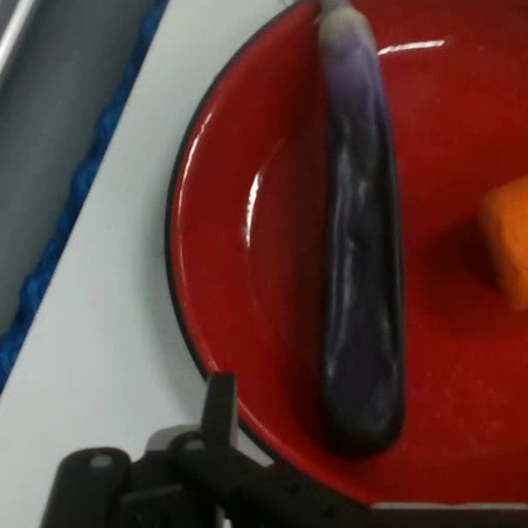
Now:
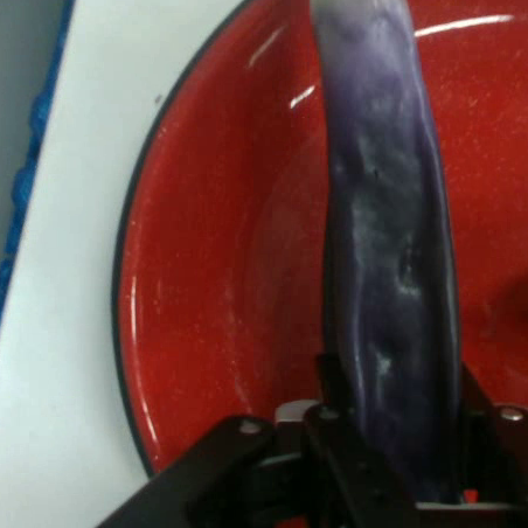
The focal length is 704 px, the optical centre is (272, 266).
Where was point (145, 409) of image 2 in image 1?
[181, 274]
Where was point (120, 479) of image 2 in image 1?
[150, 346]
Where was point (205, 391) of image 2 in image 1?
[224, 276]
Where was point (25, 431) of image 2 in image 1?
[83, 305]
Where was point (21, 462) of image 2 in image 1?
[76, 327]
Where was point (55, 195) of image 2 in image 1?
[130, 137]
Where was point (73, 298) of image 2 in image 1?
[133, 211]
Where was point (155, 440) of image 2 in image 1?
[186, 296]
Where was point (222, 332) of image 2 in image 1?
[241, 239]
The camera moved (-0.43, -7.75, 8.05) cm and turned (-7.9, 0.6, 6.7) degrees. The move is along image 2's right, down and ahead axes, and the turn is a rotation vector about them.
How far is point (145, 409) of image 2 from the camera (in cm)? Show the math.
Same point in image 1: (181, 274)
Lens distortion: small
Corrected for the turn = (181, 274) rotated by (7.9, -0.6, -6.7) degrees = (169, 188)
Shift in y = 188 - 409 = -221 px
Pixels from centre = 188 - 266 = -78 px
Depth = (focal length * move down - pixels from centre * move ahead) / shift = (704 * (-7.75) - (-78) * 8.05) / (-221) = (-5456 - (-627.9)) / (-221) = -4828.1 / (-221) = 21.8 cm
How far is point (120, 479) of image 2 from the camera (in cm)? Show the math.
Same point in image 1: (150, 346)
Lens distortion: small
Corrected for the turn = (150, 346) rotated by (7.9, -0.6, -6.7) degrees = (148, 263)
Shift in y = 263 - 479 = -216 px
Pixels from centre = 263 - 266 = -3 px
Depth = (focal length * move down - pixels from centre * move ahead) / shift = (704 * (-7.75) - (-3) * 8.05) / (-216) = (-5456 - (-24.15)) / (-216) = -5431.85 / (-216) = 25.1 cm
